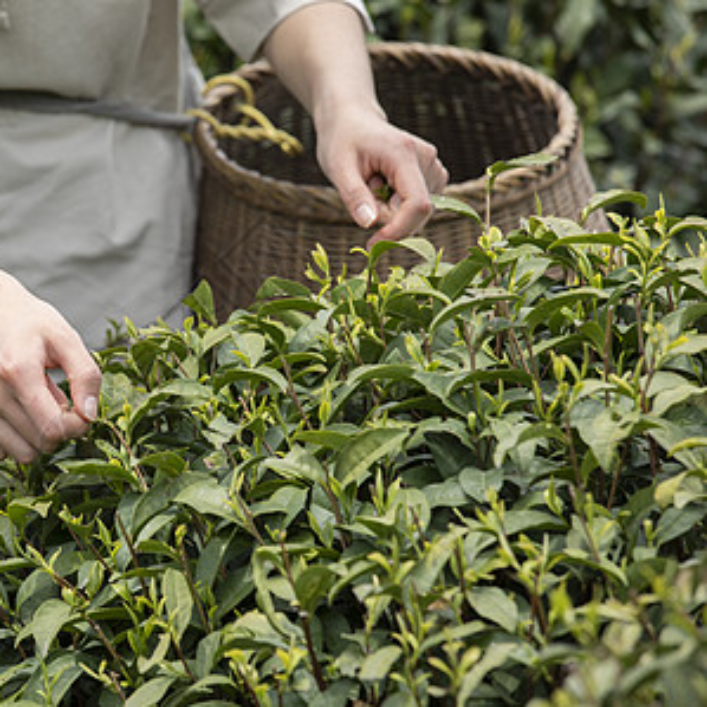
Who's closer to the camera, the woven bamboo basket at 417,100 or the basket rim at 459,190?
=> The basket rim.
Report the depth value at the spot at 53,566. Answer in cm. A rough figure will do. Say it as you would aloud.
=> One hundred fourteen centimetres.
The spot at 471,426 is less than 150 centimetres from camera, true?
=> Yes.
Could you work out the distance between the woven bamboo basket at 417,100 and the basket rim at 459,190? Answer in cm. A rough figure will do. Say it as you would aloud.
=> Thirty-five centimetres.
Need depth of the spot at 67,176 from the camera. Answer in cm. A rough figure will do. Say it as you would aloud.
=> One hundred sixty-two centimetres.
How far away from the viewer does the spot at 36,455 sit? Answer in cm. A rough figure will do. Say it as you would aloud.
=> One hundred twenty centimetres.
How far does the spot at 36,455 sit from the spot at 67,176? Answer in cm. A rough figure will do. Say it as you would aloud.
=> Forty-seven centimetres.
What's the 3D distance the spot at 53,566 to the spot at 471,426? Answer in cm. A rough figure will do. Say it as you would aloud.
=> Twenty-five centimetres.
